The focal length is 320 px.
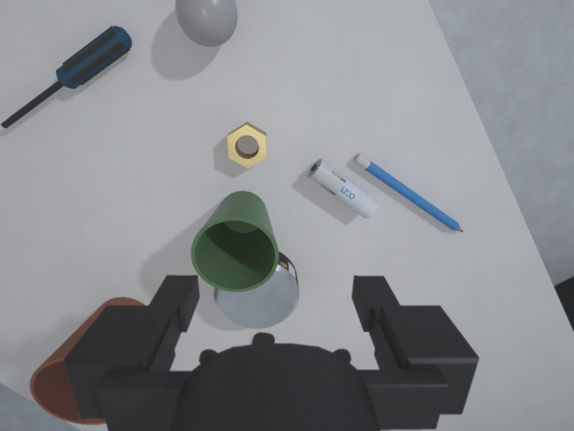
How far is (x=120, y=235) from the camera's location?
12.56 inches

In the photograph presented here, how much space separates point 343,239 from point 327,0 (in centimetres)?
21.1

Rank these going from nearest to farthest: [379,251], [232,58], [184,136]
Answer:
[232,58]
[184,136]
[379,251]

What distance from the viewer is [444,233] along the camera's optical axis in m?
0.336

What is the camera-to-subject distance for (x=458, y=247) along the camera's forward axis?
34.4 cm

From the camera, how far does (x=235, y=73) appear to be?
26.3 cm

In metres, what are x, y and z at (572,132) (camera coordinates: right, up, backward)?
(0.997, 0.291, -1.118)

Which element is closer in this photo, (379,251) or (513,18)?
(379,251)

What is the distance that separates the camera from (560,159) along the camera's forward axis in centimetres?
115.7

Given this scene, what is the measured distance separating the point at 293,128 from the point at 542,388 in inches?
19.78

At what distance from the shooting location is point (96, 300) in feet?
1.148

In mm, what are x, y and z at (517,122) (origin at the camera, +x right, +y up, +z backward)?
(788, 317, -1094)

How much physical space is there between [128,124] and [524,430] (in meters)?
0.677

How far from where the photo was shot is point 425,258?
0.348m

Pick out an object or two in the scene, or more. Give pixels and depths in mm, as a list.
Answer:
- cup (236, 245): 302 mm
- ball (207, 20): 211 mm
- key (263, 338): 381 mm
- screwdriver (82, 66): 241 mm
- nut (244, 156): 280 mm
- pen (406, 192): 304 mm

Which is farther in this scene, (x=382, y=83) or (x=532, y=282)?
(x=532, y=282)

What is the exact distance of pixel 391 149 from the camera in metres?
0.296

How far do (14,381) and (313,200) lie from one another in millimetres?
429
